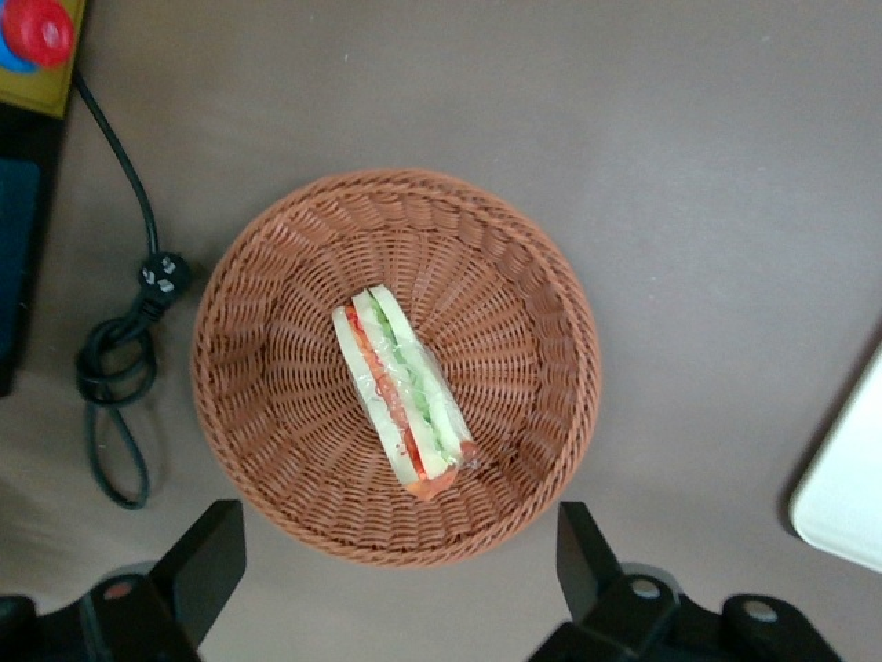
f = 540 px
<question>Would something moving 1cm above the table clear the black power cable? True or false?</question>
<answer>False.</answer>
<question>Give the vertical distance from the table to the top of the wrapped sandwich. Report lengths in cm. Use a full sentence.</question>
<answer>The top of the wrapped sandwich is 13.0cm above the table.</answer>
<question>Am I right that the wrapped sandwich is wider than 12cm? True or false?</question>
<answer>False.</answer>
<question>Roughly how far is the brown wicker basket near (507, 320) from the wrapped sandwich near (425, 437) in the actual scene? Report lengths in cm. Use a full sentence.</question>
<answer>The distance of the brown wicker basket near (507, 320) from the wrapped sandwich near (425, 437) is about 12.7cm.</answer>
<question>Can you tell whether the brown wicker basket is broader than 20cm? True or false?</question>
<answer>True.</answer>
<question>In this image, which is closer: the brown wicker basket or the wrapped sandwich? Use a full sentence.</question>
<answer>Between the brown wicker basket and the wrapped sandwich, the one more in the foreground is the wrapped sandwich.</answer>
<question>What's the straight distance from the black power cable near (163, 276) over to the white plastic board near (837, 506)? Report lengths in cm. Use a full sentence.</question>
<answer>The straight-line distance between the black power cable near (163, 276) and the white plastic board near (837, 506) is 57.1cm.</answer>
